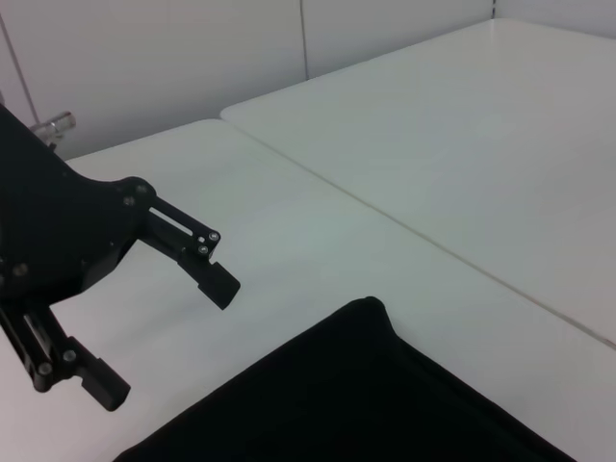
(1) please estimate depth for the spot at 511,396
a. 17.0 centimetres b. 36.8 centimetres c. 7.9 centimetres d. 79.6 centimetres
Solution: b
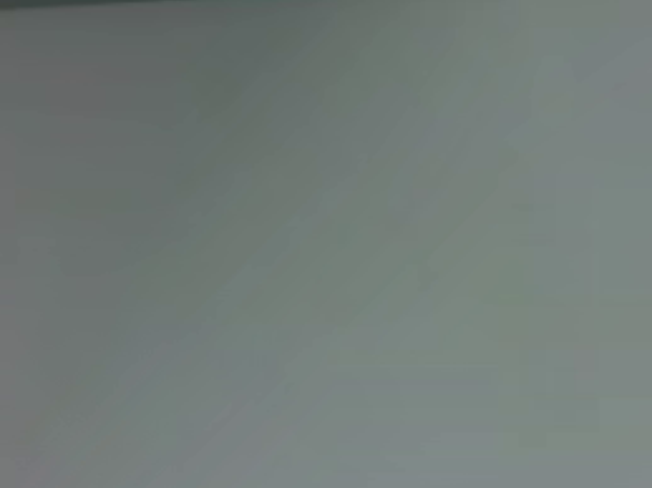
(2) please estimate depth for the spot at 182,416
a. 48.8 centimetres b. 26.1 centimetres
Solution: a
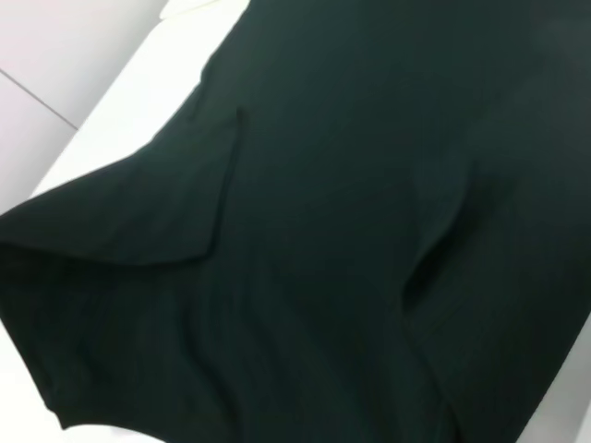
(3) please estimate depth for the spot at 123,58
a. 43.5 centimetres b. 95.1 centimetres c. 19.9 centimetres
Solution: b
